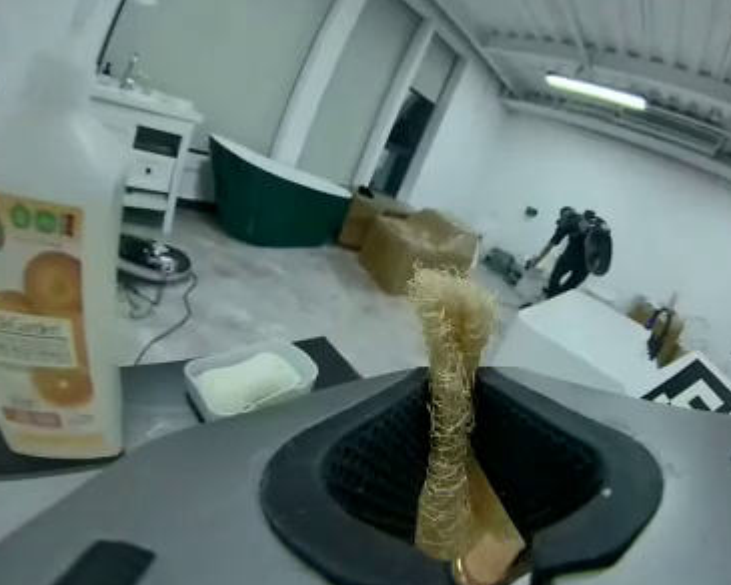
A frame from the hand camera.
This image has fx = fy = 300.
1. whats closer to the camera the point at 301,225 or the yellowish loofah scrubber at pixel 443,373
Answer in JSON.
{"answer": "yellowish loofah scrubber at pixel 443,373"}
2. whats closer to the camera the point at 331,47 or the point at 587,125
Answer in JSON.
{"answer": "point at 331,47"}
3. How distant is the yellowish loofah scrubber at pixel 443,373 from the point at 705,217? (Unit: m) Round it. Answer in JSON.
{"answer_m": 4.7}
